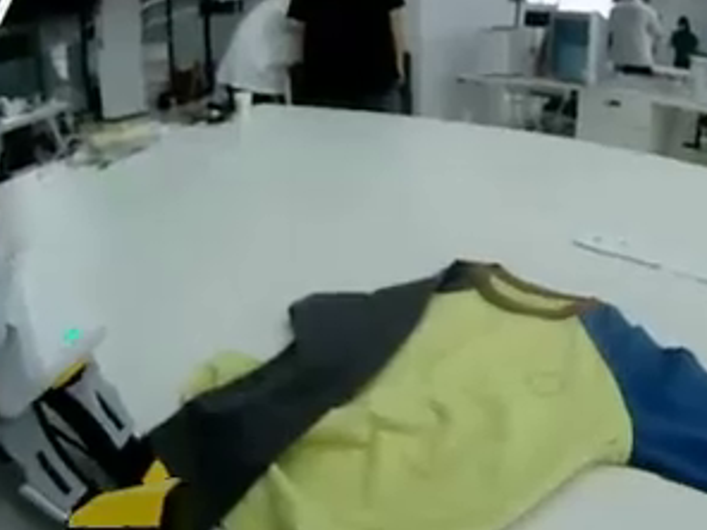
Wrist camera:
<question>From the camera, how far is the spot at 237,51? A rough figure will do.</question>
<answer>Around 98 in.</answer>
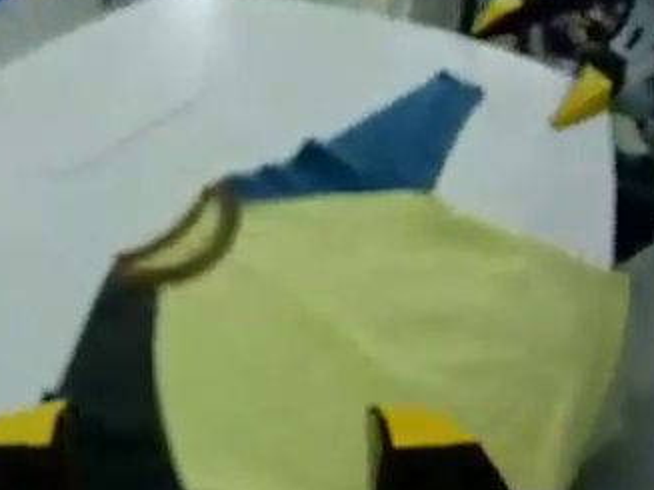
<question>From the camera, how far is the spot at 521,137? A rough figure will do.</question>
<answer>Around 21 in.</answer>
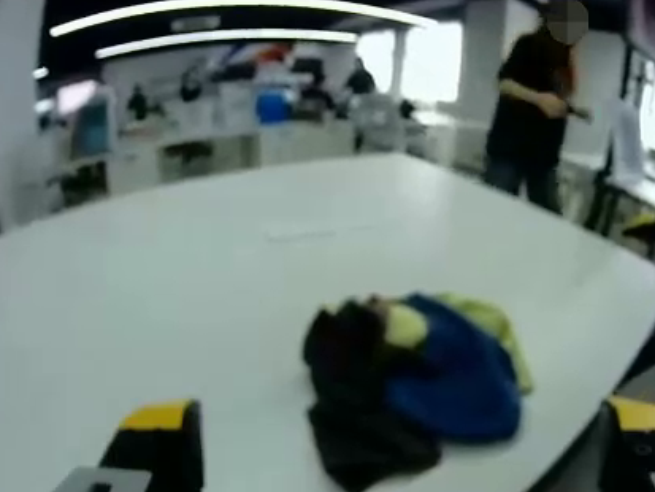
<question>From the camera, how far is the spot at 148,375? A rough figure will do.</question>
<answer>Around 14 in.</answer>
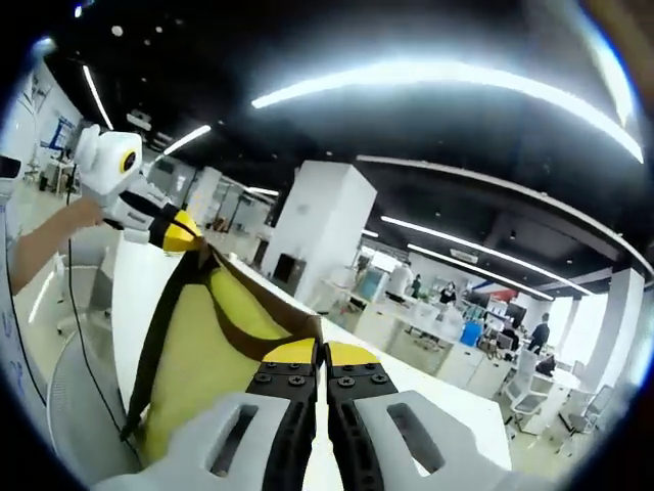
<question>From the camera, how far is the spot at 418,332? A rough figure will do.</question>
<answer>Around 170 in.</answer>
